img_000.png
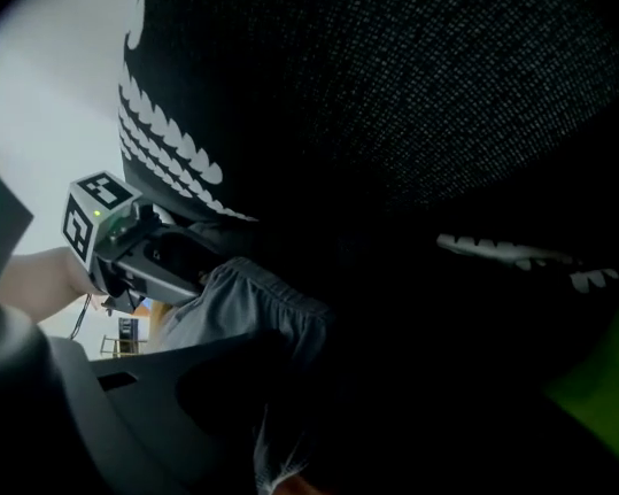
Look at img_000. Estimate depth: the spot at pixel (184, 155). 13 cm
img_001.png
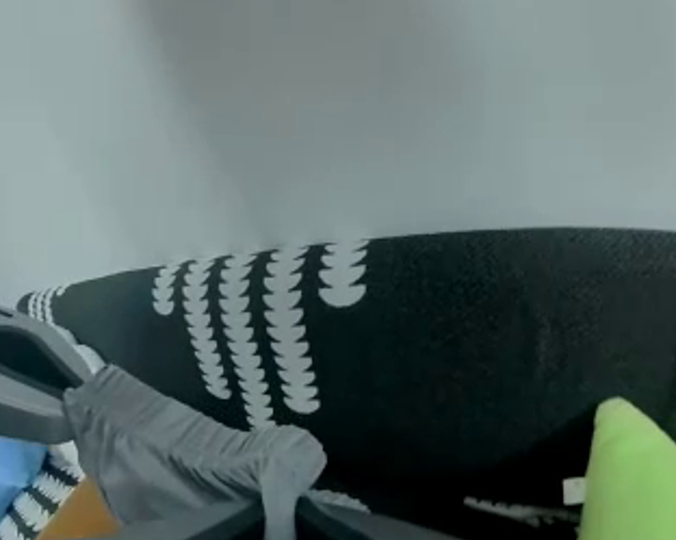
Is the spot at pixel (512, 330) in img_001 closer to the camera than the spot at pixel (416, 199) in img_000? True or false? false
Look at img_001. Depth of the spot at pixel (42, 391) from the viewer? 12 cm
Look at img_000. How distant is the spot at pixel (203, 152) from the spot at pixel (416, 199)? 16 cm
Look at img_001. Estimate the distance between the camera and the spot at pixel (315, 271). 32 cm
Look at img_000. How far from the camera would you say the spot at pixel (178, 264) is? 19 cm
